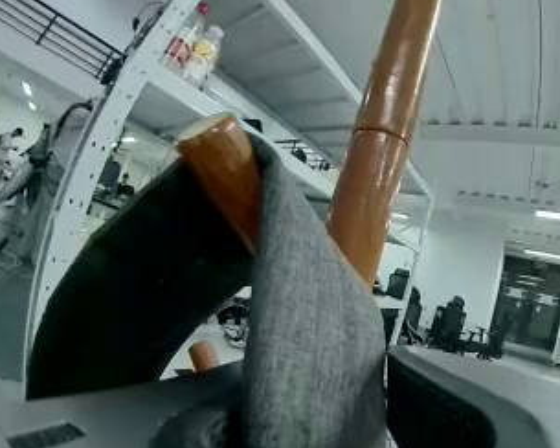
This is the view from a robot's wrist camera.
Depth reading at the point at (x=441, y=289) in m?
Roughly 4.63 meters.
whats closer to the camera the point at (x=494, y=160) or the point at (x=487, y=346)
The point at (x=494, y=160) is closer.
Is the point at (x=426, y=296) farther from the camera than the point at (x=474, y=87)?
Yes.
